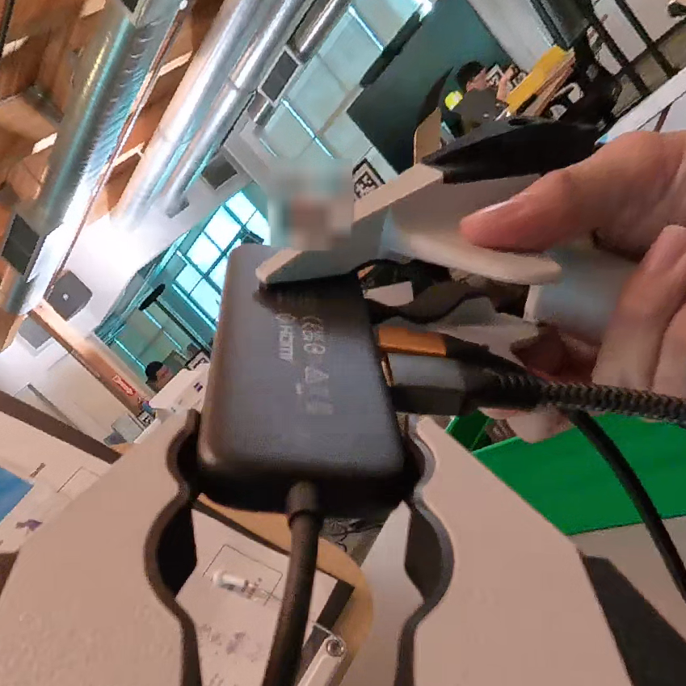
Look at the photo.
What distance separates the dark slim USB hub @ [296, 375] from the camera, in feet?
0.5
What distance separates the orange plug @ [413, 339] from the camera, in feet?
0.6
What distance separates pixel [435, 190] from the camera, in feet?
0.7
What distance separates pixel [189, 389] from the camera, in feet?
8.1
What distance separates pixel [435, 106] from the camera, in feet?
13.1
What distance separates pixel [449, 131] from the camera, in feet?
15.7
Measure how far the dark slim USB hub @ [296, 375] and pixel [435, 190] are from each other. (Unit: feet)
0.3
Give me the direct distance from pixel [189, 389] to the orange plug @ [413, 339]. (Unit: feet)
7.9
